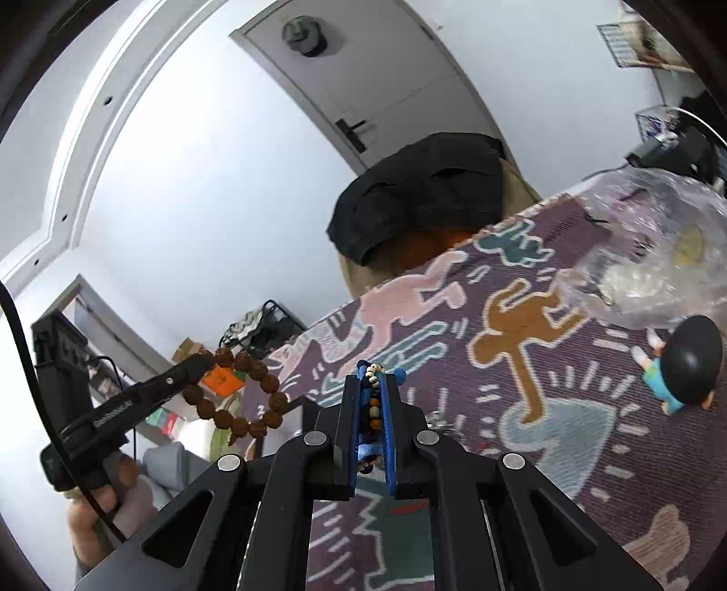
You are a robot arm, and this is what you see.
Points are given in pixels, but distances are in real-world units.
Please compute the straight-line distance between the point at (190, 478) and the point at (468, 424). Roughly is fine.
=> ~167 centimetres
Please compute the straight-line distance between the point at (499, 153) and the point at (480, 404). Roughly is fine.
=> ~60 centimetres
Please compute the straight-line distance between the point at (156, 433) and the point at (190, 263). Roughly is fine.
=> ~243 centimetres
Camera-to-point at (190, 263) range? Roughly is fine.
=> Approximately 179 centimetres.
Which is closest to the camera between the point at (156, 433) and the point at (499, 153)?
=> The point at (499, 153) is closer to the camera.
